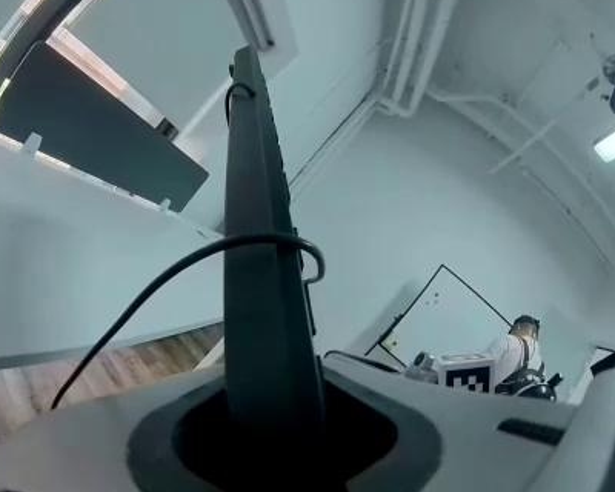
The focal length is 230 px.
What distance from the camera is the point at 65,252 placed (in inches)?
9.85

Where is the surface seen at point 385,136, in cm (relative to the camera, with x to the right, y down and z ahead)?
(83.3, -114.8, 229.4)

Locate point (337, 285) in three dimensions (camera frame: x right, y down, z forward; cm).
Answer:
(28.8, 37.3, 220.2)

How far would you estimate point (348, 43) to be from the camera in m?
1.217

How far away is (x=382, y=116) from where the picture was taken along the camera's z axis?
2.315 m

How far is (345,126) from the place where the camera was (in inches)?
79.96

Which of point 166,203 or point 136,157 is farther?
point 166,203

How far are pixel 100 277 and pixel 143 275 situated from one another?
0.353ft

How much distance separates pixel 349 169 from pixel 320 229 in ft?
2.230

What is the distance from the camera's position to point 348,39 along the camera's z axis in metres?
1.182

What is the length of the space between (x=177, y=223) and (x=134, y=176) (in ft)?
0.924

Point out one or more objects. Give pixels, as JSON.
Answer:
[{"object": "person", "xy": [520, 348]}, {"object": "keyboard", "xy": [257, 225]}]

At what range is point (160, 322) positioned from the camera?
33.1cm

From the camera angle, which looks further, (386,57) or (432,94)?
(432,94)

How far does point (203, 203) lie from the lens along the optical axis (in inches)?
45.82

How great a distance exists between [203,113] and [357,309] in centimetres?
199.2

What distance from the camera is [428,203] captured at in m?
2.206

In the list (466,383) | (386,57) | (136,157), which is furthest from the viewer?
(386,57)
